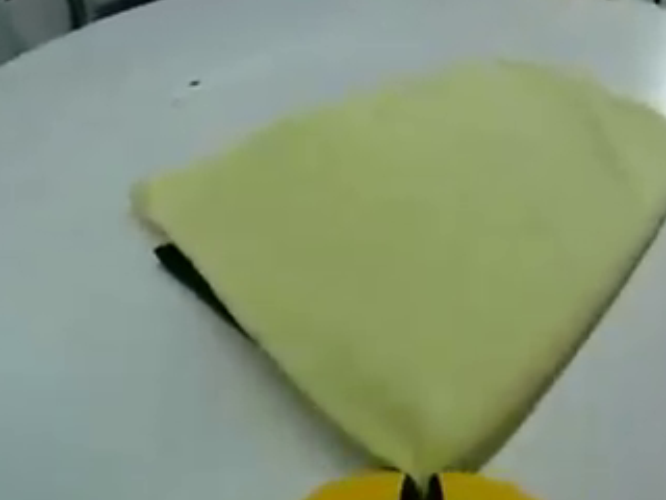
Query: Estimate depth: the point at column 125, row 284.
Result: 192 millimetres
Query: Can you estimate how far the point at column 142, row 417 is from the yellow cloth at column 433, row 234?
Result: 139 millimetres
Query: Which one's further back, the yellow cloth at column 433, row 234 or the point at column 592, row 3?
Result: the point at column 592, row 3
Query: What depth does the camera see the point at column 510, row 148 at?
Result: 248 millimetres
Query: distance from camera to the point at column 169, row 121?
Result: 311 millimetres
